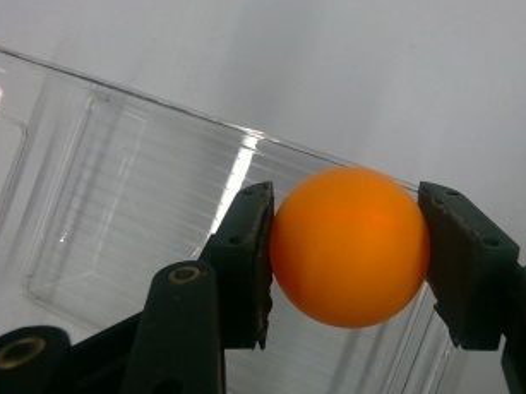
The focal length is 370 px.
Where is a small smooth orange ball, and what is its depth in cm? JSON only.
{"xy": [350, 235], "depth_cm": 7.3}
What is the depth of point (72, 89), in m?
0.263
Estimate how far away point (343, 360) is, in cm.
22.7
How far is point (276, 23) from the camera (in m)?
0.241
